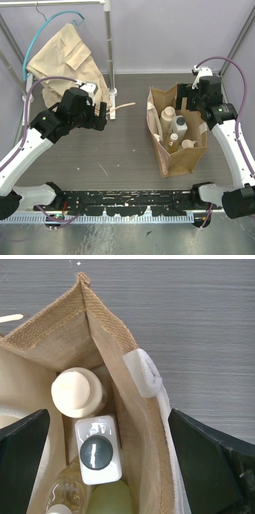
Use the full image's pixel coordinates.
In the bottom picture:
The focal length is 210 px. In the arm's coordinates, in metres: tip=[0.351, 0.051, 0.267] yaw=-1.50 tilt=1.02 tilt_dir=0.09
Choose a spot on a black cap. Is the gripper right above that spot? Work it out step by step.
Black cap: pixel (97, 453)
Going straight down, the gripper lands at: (112, 416)
Gap right in the image ≈ -0.015 m
Gap up in the image ≈ -0.038 m
Image right, in the arm's axes = (cos(yaw), sin(yaw)) = (cos(-1.50), sin(-1.50)) = (0.071, -0.997)
Image up, in the arm's axes = (-sin(yaw), cos(yaw)) = (0.997, 0.071)
Move = gap right × image right + gap up × image up = -0.015 × (0.071, -0.997) + (-0.038) × (0.997, 0.071) = (-0.039, 0.012) m
New position = tip + move = (0.351, 0.051) + (-0.039, 0.012) = (0.312, 0.063) m
Distance to move = √((-0.039)² + 0.012²) = 0.041 m
Lined up (within 0.02 m)? 0.041 ≥ 0.02, so no
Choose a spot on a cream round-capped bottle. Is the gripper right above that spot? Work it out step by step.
Cream round-capped bottle: pixel (73, 392)
Going straight down, the gripper lands at: (112, 416)
Gap right in the image ≈ -0.046 m
Gap up in the image ≈ 0.029 m
Image right, in the arm's axes = (cos(yaw), sin(yaw)) = (cos(-1.50), sin(-1.50)) = (0.071, -0.997)
Image up, in the arm's axes = (-sin(yaw), cos(yaw)) = (0.997, 0.071)
Move = gap right × image right + gap up × image up = -0.046 × (0.071, -0.997) + 0.029 × (0.997, 0.071) = (0.026, 0.048) m
New position = tip + move = (0.351, 0.051) + (0.026, 0.048) = (0.377, 0.099) m
Distance to move = √(0.026² + 0.048²) = 0.055 m
Lined up (within 0.02 m)? 0.055 ≥ 0.02, so no
